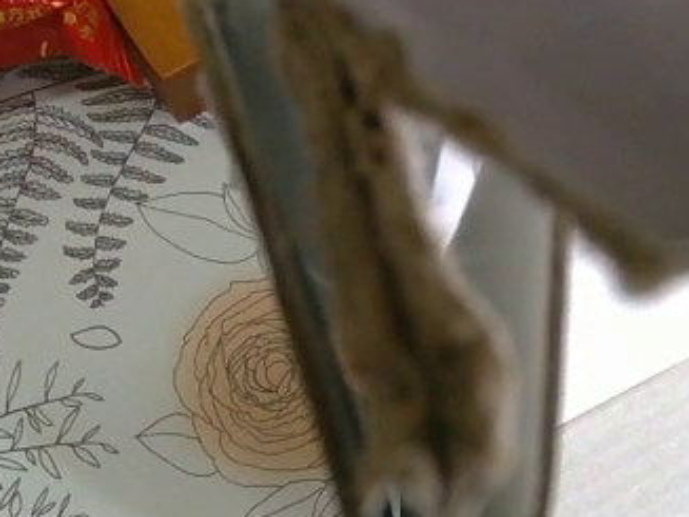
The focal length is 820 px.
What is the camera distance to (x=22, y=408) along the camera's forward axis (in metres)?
0.157

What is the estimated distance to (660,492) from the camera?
15.1 cm

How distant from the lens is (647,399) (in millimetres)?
157

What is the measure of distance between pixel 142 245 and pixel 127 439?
38 millimetres

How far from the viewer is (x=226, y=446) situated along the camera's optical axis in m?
0.154

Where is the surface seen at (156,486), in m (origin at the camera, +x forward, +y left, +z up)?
(0.152, 0.034, -0.042)

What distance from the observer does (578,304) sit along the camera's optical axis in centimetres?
16.2

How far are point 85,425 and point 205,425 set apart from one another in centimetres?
2.2

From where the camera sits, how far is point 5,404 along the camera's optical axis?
0.157m

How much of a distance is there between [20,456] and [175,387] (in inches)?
1.20

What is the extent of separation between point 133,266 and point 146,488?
0.141 ft

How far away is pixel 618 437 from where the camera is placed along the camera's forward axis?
0.507 ft

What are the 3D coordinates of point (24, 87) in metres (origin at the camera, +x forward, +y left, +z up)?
(0.177, 0.067, 0.036)

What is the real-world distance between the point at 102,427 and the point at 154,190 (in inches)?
1.89

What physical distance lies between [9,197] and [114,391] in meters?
0.046

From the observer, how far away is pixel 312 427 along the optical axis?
15.5 cm

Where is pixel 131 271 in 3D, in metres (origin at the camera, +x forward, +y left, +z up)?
(0.165, 0.042, -0.003)

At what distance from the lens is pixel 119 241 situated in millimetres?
167
